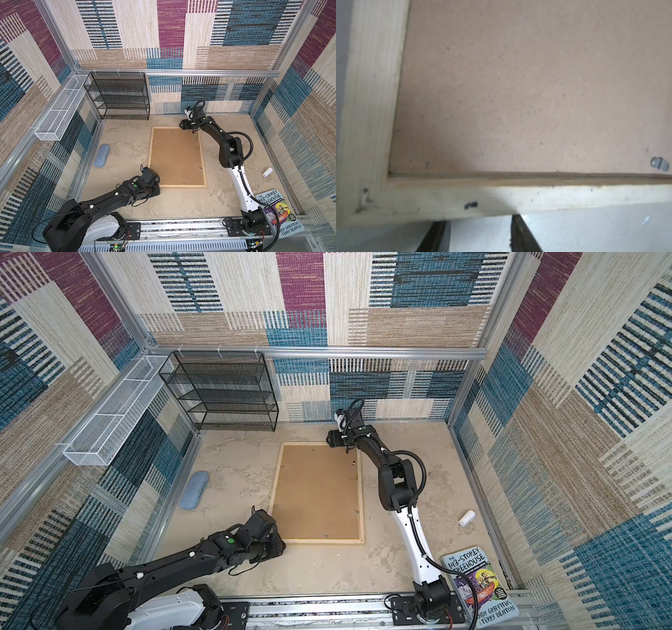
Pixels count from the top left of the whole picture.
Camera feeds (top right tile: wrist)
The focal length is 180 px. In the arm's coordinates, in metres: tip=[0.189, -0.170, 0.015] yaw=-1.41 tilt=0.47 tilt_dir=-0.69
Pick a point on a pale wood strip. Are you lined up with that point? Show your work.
Pale wood strip: pixel (386, 74)
Where the gripper would land: (474, 219)
Offset right in the image ≈ -0.036 m
Offset up in the image ≈ 0.070 m
Image right, in the arm's axes = (cos(yaw), sin(yaw)) = (cos(-1.41), sin(-1.41)) = (0.160, -0.987)
Image up, in the arm's axes = (-sin(yaw), cos(yaw)) = (0.987, 0.160)
Move = offset right · image right + offset up · image up = -0.036 · (0.160, -0.987) + 0.070 · (0.987, 0.160) = (0.063, 0.047) m
New position = tip + move = (0.189, -0.170) + (0.063, 0.047) = (0.252, -0.123) m
Distance to move = √(0.063² + 0.047²) = 0.079 m
Lined up (within 0.02 m)? 0.079 ≥ 0.02, so no
